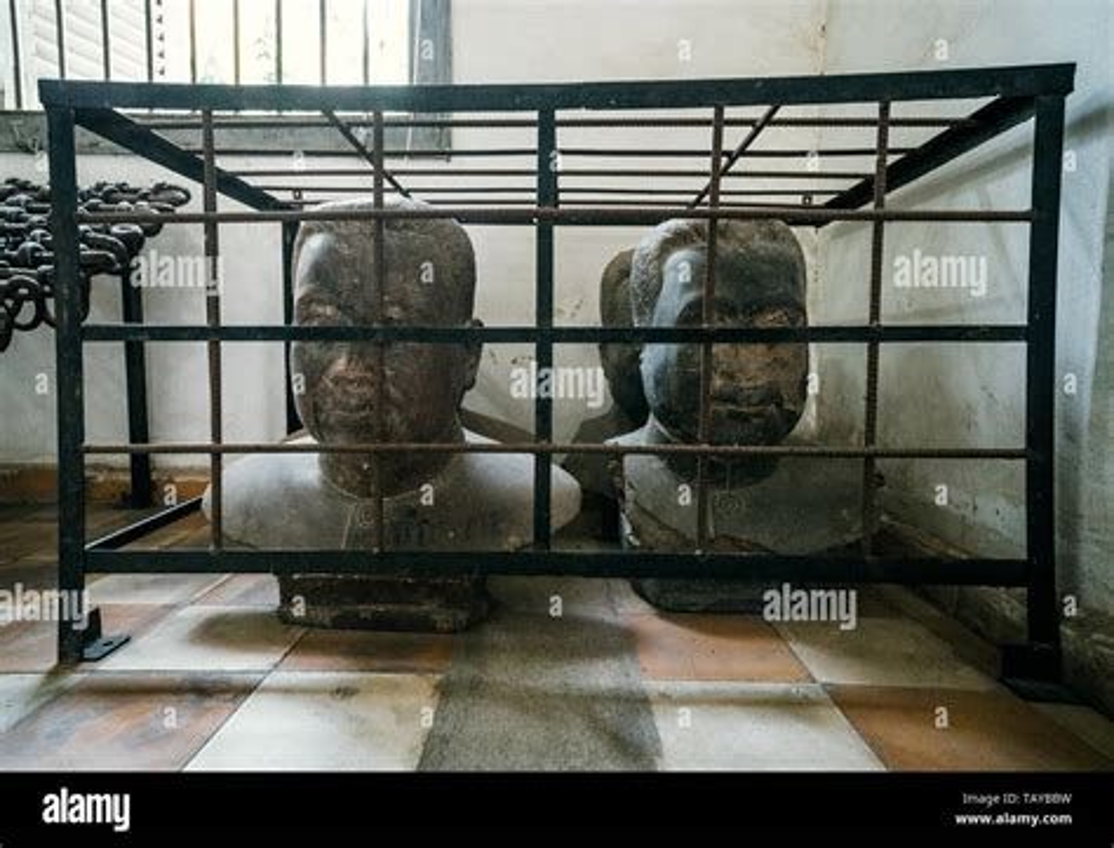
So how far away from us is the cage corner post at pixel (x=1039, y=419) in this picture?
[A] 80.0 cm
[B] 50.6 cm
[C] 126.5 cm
[A] 80.0 cm

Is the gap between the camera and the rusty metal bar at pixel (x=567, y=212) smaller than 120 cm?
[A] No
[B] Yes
[B] Yes

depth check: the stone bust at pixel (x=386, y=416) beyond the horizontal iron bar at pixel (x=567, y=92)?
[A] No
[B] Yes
[B] Yes

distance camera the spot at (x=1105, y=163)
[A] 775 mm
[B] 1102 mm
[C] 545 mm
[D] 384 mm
[A] 775 mm

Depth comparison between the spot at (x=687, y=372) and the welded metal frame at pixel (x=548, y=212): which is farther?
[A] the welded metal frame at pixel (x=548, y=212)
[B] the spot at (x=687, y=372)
[B] the spot at (x=687, y=372)

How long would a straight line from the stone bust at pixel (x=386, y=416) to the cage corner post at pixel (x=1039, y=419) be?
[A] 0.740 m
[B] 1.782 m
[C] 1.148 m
[A] 0.740 m

